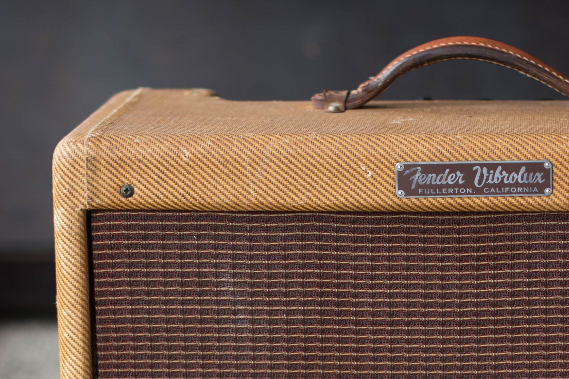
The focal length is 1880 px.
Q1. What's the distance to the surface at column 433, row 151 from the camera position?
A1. It's 113.9 centimetres away.

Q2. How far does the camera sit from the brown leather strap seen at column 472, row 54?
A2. Estimated at 119.7 centimetres.

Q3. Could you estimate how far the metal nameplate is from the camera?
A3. Close to 113.9 centimetres.

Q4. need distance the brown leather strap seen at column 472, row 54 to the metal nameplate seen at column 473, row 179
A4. Around 10.4 centimetres, point to point.

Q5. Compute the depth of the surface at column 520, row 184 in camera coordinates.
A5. Its depth is about 114.0 centimetres.

